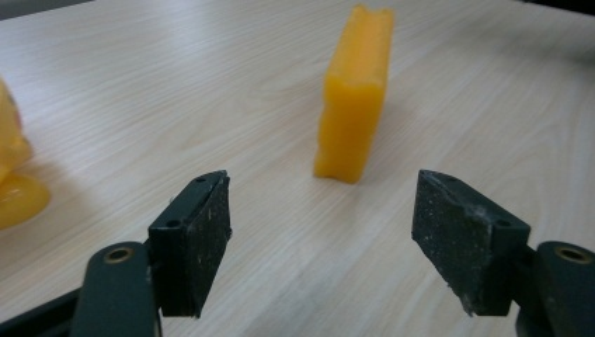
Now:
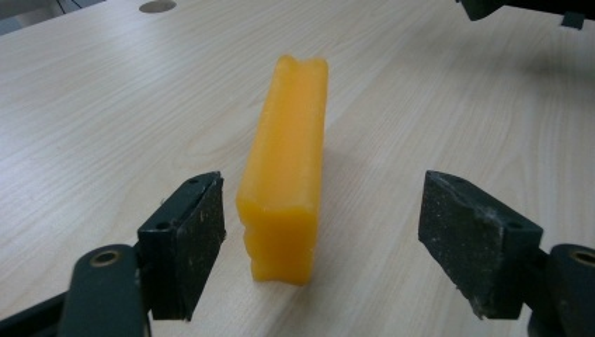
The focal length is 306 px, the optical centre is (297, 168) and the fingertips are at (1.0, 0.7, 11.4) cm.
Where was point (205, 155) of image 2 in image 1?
[275, 92]
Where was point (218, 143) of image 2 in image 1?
[286, 85]
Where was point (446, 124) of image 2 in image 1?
[490, 93]
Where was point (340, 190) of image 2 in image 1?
[388, 128]
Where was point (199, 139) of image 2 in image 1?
[269, 82]
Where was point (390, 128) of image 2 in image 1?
[438, 90]
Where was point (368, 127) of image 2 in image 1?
[417, 87]
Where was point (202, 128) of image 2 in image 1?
[271, 75]
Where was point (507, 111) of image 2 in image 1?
[551, 89]
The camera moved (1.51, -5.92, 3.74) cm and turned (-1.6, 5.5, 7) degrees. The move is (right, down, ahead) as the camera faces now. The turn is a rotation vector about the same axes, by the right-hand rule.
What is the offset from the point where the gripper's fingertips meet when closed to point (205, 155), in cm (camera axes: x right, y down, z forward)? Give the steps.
Match in image 1: (275, 92)
Lens distortion: small
Without the rotation = (275, 92) rotated by (1.6, -5.5, -7) degrees = (235, 87)
Parallax in y = 87 − 155 = -68 px
Pixels from centre = 87 − 168 = -81 px
Depth = (focal length × move down − pixels from centre × move ahead) / parallax = (306 × (-5.92) − (-81) × 3.74) / (-68) = (-1811.52 − (-302.94)) / (-68) = -1508.58 / (-68) = 22.2 cm
Right of the camera = (x − centre x) × depth / focal length = (205 − 297) × 22.2 / 306 = -6.7 cm
Down from the camera = (y − centre y) × depth / focal length = (155 − 168) × 22.2 / 306 = -0.9 cm
From the fingertips = (right, down, depth) − fingertips = (-6.7, -0.9, 22.2) − (1.0, 0.7, 11.4) = (-7.7, -1.6, 10.8) cm
Would the fingertips close on that exact spot? no
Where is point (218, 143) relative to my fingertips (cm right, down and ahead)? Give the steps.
Match in image 1: (286, 85)
Lens distortion: small
Without the rotation = (286, 85) rotated by (1.6, -5.5, -7) degrees = (245, 79)
Parallax in y = 79 − 143 = -64 px
Pixels from centre = 79 − 168 = -89 px
Depth = (focal length × move down − pixels from centre × move ahead) / parallax = (306 × (-5.92) − (-89) × 3.74) / (-64) = (-1811.52 − (-332.86)) / (-64) = -1478.66 / (-64) = 23.1 cm
Right of the camera = (x − centre x) × depth / focal length = (218 − 297) × 23.1 / 306 = -6.0 cm
Down from the camera = (y − centre y) × depth / focal length = (143 − 168) × 23.1 / 306 = -1.9 cm
From the fingertips = (right, down, depth) − fingertips = (-6.0, -1.9, 23.1) − (1.0, 0.7, 11.4) = (-7.0, -2.6, 11.7) cm
Would the fingertips close on that exact spot? no
